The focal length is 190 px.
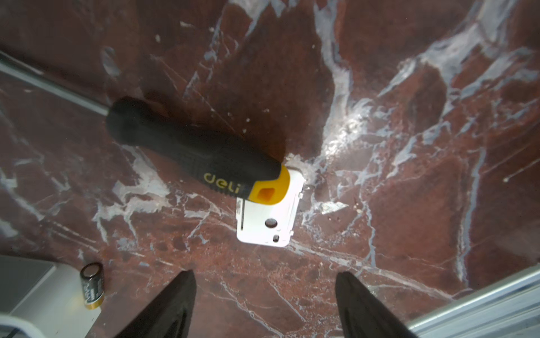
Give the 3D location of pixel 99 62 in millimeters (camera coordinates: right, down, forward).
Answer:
(-77, -47, 89)

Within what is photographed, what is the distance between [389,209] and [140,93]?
15.5 centimetres

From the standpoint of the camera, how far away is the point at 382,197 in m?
0.116

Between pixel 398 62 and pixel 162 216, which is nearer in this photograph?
pixel 398 62

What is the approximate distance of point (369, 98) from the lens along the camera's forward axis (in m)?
0.090

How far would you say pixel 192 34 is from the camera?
8.2 cm

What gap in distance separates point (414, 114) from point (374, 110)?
0.020 m

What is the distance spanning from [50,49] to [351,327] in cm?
17.9

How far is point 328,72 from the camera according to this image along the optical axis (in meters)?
0.086

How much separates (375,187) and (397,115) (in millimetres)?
40

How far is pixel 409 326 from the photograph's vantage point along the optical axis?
182mm

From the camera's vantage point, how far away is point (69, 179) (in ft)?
0.403

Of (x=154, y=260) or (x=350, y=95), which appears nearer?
(x=350, y=95)

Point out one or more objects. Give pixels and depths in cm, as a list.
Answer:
- screwdriver [192, 151]: 8.3 cm

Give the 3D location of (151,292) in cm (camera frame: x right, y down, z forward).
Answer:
(-10.7, 10.9, 18.1)

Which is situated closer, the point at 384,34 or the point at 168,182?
the point at 384,34

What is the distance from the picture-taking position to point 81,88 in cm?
9.6

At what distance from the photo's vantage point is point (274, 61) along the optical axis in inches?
3.36
